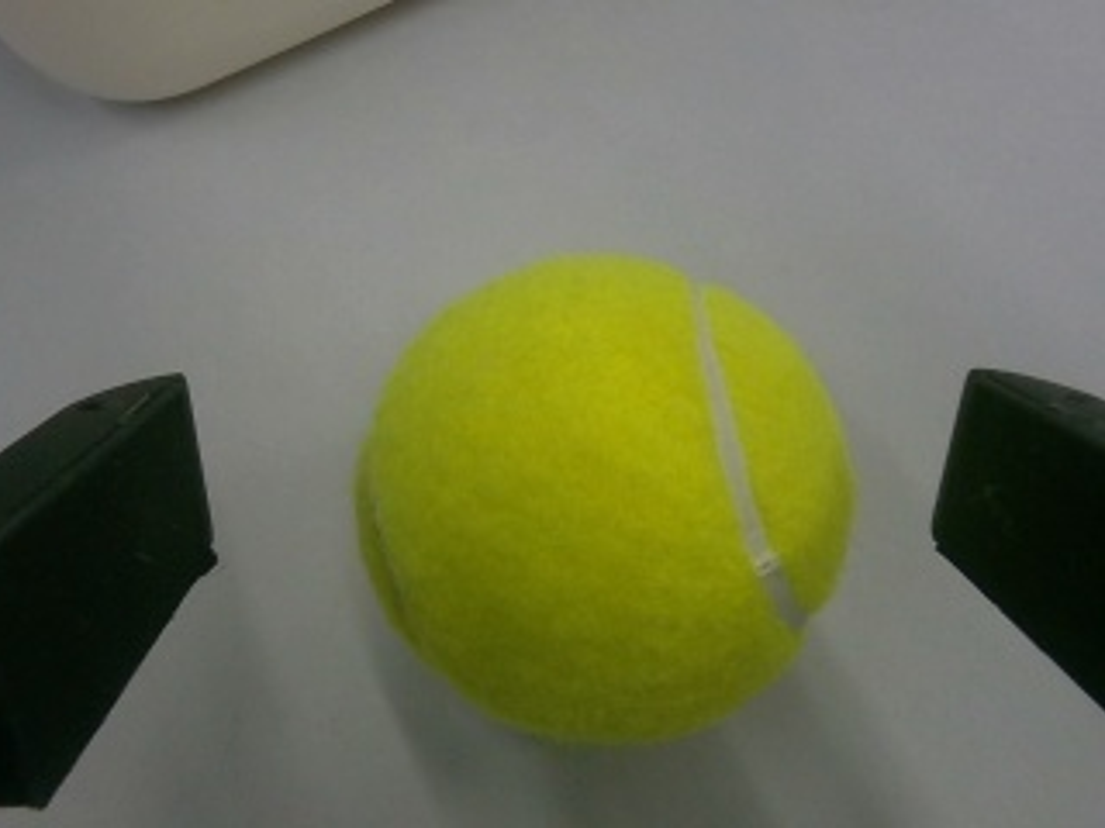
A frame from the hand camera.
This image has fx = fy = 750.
Any idea how wide the ball is? Use a full sentence.
The span of the ball from edge to edge is 6 cm.
